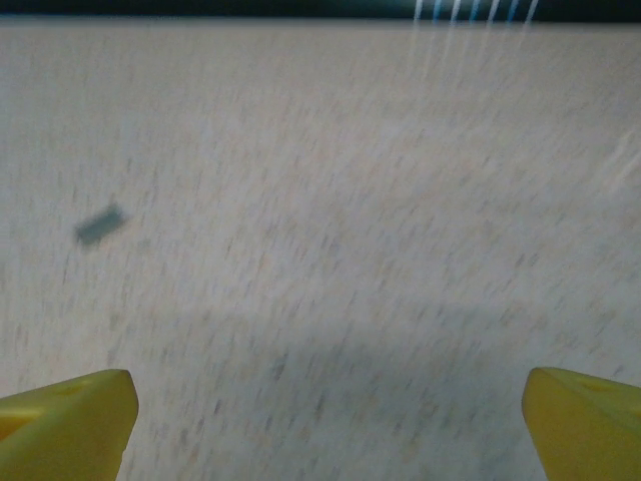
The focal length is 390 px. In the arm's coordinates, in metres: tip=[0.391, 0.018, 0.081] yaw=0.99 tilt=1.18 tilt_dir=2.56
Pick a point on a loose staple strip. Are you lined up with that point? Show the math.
Loose staple strip: at (101, 223)
Where the gripper would land, going straight down: (328, 459)
Error right in the image: about -0.126 m
Error up in the image: about 0.119 m
Image right, in the arm's axes = (cos(yaw), sin(yaw)) = (cos(0.99), sin(0.99)) = (0.549, 0.836)
Image up, in the arm's axes = (-sin(yaw), cos(yaw)) = (-0.836, 0.549)
Move = error right * image right + error up * image up = -0.126 * (0.549, 0.836) + 0.119 * (-0.836, 0.549) = (-0.169, -0.040) m
New position = tip + move = (0.391, 0.018) + (-0.169, -0.040) = (0.222, -0.022) m
Length of the move = sqrt((-0.169)^2 + (-0.040)^2) = 0.174 m
Lined up (within 0.02 m)? 0.174 >= 0.02, so no
